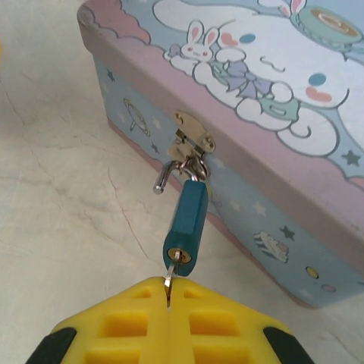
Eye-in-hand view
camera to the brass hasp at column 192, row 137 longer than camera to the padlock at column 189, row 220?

Yes.

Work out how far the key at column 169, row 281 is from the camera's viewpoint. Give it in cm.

8.7

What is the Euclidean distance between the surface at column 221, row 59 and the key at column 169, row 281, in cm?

8.8

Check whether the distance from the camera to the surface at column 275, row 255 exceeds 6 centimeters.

Yes.

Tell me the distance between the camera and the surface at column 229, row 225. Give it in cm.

15.0

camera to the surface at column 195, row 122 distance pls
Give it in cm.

11.1

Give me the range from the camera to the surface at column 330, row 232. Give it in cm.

9.2

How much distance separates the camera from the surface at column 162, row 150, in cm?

15.5

